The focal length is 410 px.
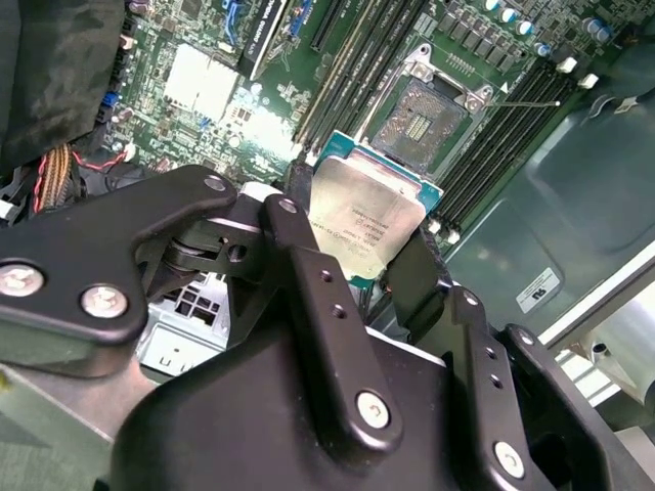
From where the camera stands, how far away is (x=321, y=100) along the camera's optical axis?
11.97 inches

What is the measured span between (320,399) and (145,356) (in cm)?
32.8

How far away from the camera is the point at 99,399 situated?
0.06m

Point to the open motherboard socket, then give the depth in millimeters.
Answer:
[420,121], 310 millimeters

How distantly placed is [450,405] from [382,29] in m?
0.27

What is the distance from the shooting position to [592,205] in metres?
0.25

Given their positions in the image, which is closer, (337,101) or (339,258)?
(339,258)

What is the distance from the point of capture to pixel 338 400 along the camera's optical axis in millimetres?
62

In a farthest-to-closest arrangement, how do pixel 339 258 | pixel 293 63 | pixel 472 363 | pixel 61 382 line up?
pixel 293 63 → pixel 339 258 → pixel 472 363 → pixel 61 382

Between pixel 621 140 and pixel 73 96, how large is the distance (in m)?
0.34

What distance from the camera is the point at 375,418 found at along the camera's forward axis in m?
0.06

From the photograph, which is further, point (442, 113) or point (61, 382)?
point (442, 113)

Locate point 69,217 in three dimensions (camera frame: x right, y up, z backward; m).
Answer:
(-0.048, 0.005, -0.075)

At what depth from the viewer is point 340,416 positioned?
0.06 metres

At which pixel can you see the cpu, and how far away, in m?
(363, 215), 0.149 m

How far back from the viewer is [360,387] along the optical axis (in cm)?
6.6

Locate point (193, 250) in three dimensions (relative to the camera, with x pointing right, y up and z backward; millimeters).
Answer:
(-34, -2, -104)

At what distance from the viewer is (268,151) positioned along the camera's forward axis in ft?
1.08

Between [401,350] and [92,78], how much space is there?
27.0 cm
